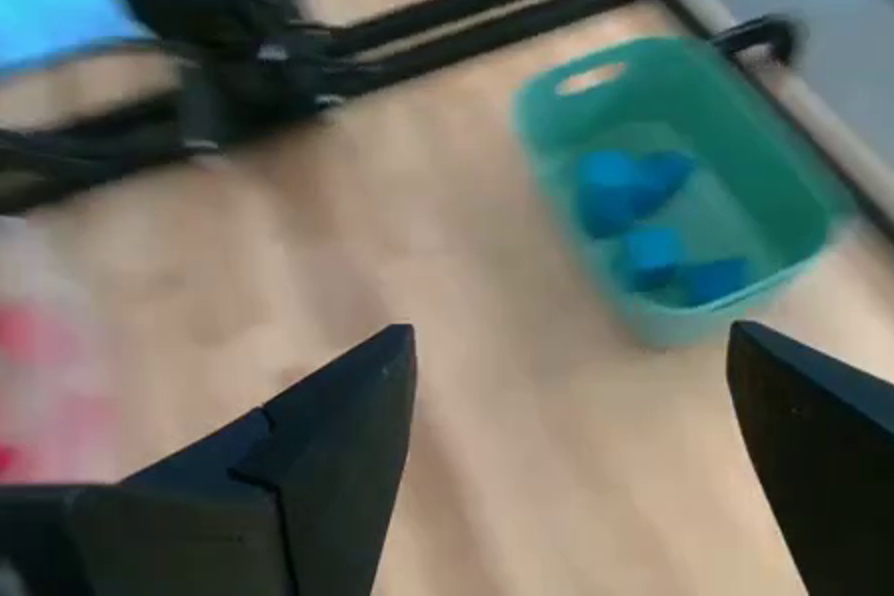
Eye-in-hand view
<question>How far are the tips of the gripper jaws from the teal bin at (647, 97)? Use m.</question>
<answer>Something like 0.419 m.</answer>
